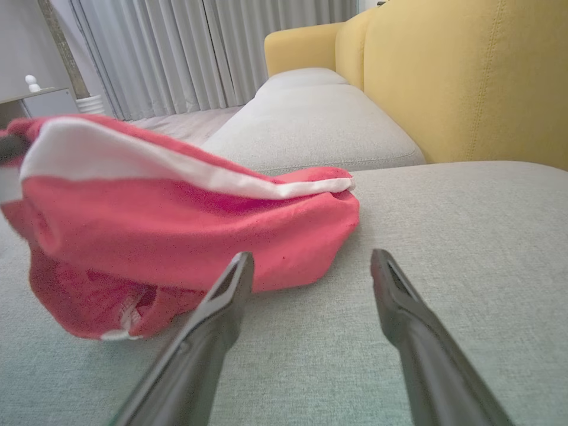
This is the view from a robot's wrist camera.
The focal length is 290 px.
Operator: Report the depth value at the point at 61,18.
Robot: 302.0 centimetres
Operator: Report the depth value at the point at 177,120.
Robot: 328.4 centimetres
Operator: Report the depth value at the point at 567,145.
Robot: 49.5 centimetres
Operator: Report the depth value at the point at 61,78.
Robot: 302.6 centimetres
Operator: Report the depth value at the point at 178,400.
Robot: 6.0 centimetres
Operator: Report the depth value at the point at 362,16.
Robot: 154.7 centimetres
